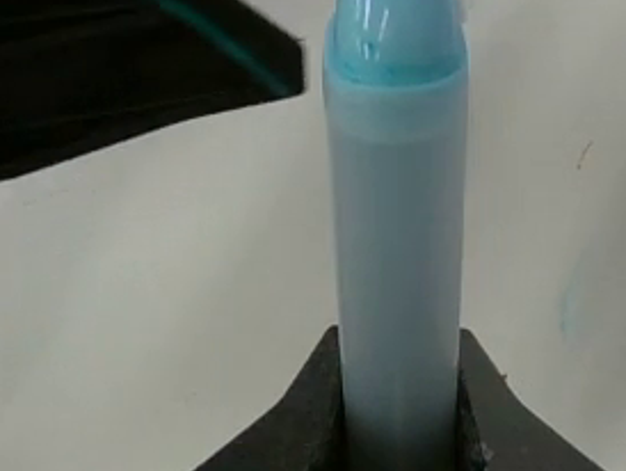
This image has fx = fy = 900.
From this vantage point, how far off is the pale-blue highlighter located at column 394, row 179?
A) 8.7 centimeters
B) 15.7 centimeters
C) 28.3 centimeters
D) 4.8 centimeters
A
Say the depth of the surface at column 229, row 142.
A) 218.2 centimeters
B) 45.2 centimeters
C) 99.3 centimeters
B
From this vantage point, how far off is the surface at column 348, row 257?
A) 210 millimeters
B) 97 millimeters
B
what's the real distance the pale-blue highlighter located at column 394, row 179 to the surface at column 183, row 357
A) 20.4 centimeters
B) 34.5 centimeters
B
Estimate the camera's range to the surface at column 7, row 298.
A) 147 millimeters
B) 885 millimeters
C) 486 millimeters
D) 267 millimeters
C
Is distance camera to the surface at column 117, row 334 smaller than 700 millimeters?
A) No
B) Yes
B
